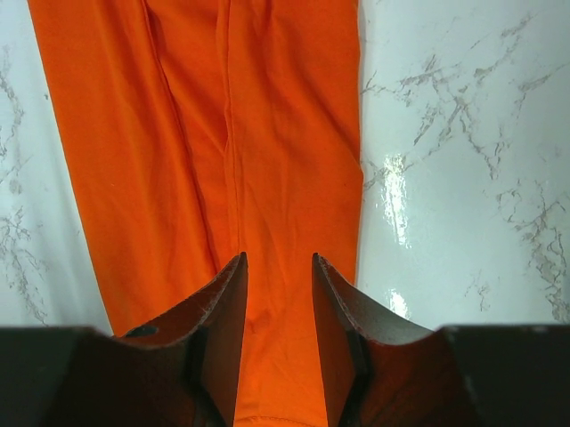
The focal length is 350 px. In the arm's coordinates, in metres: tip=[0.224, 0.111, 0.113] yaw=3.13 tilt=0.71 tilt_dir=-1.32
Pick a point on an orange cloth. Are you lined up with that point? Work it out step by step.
Orange cloth: pixel (207, 113)
Where the gripper would land, going straight down: (310, 218)
Error right in the picture ~ -0.071 m
Error up in the picture ~ 0.072 m
Picture right, in the arm's axes = (cos(yaw), sin(yaw)) = (cos(3.13), sin(3.13)) = (-1.000, 0.012)
Picture up, in the arm's axes = (-sin(yaw), cos(yaw)) = (-0.012, -1.000)
Move = error right * picture right + error up * picture up = -0.071 * (-1.000, 0.012) + 0.072 * (-0.012, -1.000) = (0.070, -0.073) m
Goal = tip + move = (0.224, 0.111) + (0.070, -0.073) = (0.294, 0.038) m
Length of the move = sqrt(0.070**2 + (-0.073)**2) = 0.101 m
Lined up (within 0.02 m)? 0.101 >= 0.02, so no
